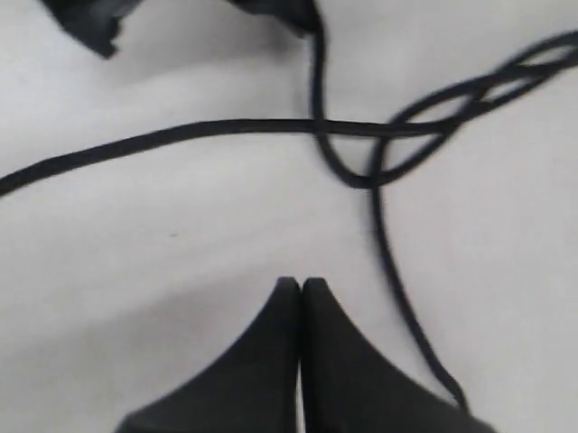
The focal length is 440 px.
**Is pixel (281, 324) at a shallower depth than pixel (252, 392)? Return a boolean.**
False

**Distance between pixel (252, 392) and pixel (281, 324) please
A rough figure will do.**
26 mm.

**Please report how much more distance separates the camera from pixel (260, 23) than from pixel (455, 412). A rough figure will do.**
135 mm.

